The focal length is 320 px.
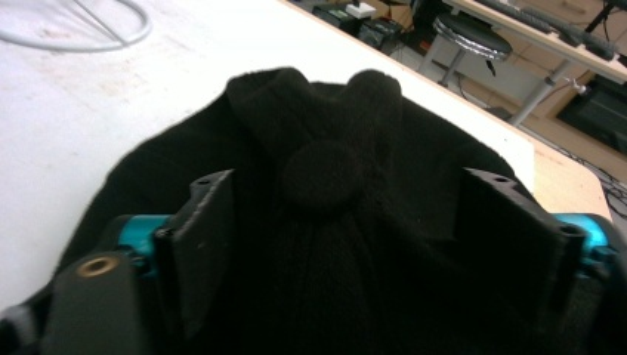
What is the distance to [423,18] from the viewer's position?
101.99 inches

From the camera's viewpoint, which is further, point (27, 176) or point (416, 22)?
point (416, 22)

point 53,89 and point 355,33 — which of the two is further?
point 355,33

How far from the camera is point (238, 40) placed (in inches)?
14.14

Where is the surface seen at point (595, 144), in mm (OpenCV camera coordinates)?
(1854, -215, 2098)

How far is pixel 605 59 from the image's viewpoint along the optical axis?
48.75 inches

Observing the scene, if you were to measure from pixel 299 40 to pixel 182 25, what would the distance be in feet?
0.463

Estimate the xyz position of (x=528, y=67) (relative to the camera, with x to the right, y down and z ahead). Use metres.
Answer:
(1.165, -0.593, 1.726)

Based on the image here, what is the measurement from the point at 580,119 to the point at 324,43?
2391mm

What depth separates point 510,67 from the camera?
5.840 feet

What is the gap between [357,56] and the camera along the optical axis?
435mm

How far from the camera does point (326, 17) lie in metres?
1.584

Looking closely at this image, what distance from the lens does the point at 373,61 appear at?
44.2cm

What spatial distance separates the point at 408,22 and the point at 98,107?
9.286 feet

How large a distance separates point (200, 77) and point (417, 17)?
109.98 inches

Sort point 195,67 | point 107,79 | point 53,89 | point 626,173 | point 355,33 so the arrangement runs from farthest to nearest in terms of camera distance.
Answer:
point 626,173, point 355,33, point 195,67, point 107,79, point 53,89

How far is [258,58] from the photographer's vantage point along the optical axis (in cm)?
34.1
